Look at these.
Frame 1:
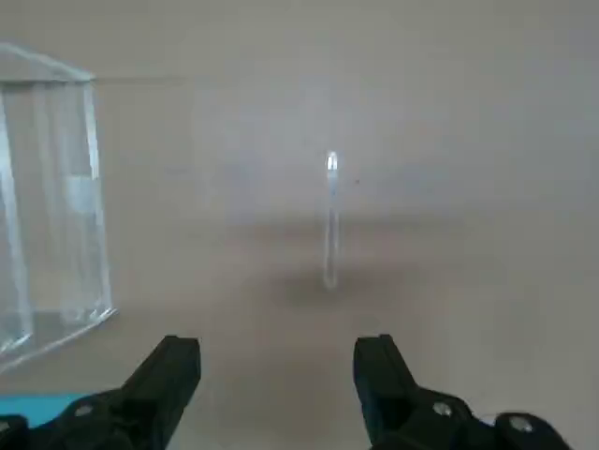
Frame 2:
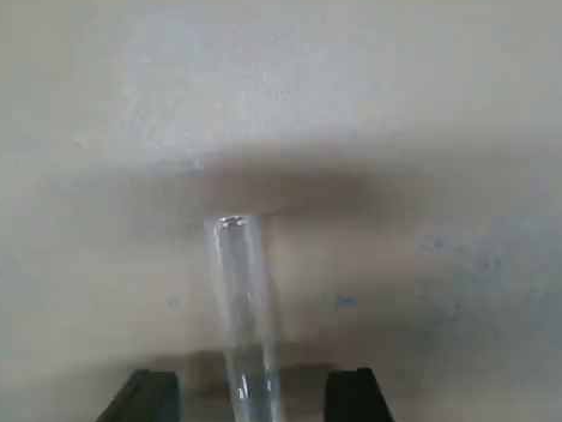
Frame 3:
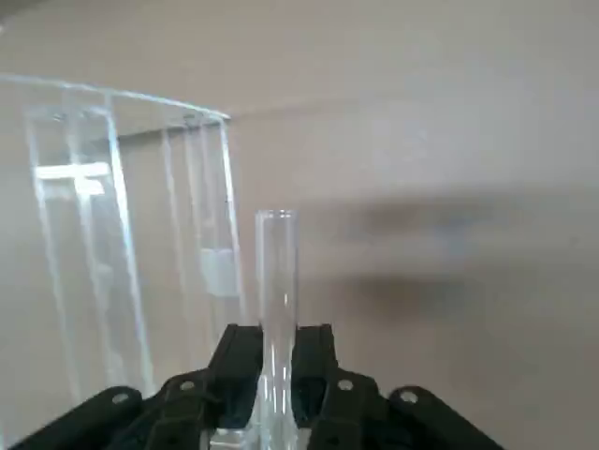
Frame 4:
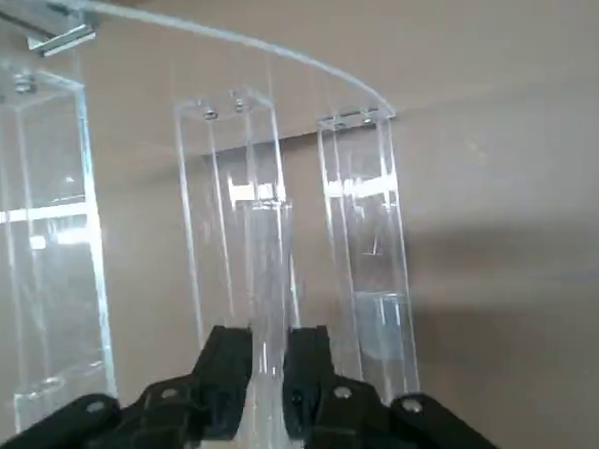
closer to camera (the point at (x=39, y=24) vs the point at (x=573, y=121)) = point at (x=573, y=121)
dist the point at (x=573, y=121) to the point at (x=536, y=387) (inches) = 7
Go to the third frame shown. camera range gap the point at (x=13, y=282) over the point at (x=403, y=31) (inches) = 6
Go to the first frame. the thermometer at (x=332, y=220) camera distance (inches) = 19
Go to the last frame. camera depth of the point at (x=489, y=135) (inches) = 10
